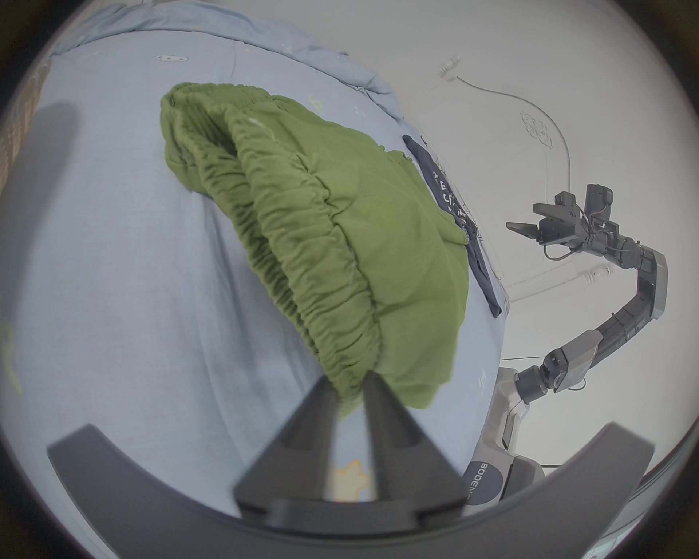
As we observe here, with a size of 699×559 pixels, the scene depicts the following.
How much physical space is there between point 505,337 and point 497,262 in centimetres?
40.0

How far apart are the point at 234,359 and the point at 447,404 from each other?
0.733ft

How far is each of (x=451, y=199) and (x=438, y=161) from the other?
1.606 feet

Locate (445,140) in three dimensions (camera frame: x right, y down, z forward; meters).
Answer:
(0.528, -0.767, 0.823)

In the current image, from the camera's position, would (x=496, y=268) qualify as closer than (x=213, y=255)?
No

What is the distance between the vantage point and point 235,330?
3.32 inches

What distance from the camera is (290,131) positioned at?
11.4 centimetres

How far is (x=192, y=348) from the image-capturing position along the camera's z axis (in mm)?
68

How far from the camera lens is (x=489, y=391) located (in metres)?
0.29

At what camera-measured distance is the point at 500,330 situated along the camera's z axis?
1.591 ft

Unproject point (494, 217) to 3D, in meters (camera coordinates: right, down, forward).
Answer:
(0.679, -0.291, 0.722)

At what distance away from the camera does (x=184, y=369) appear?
0.06 metres

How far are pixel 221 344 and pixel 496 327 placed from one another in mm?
635

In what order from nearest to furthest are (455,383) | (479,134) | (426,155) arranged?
(455,383)
(426,155)
(479,134)

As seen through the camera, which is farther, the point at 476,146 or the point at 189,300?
the point at 476,146

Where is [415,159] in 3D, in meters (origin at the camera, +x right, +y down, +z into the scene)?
(0.208, -0.376, 0.516)

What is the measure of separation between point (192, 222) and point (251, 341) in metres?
0.07

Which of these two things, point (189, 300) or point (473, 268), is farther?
point (473, 268)

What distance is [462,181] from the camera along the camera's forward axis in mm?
804

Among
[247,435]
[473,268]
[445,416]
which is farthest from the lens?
[473,268]

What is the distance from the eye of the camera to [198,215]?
88mm

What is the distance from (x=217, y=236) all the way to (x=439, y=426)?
0.837 ft

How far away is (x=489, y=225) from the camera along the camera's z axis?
2.435ft
